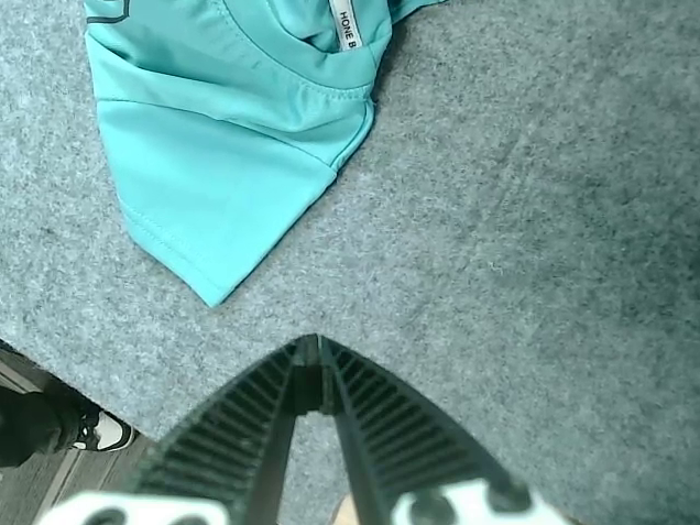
<question>From the spot at pixel [170, 183], how far is the spot at pixel [447, 451], in meters? Number only.</question>
<answer>0.233</answer>
<question>What's the distance to the spot at pixel [325, 196] from the camera position, in meters? Number only.</question>
<answer>0.267</answer>
<question>Range to the spot at pixel [634, 244], in meters? Number only.</question>
<answer>0.240</answer>
<question>Could you estimate how far the spot at pixel [447, 451] is from the camera, in meters? Number only.</question>
<answer>0.088</answer>
<question>distance from camera to the spot at pixel [214, 285], in meters? Number only.</question>
<answer>0.277</answer>
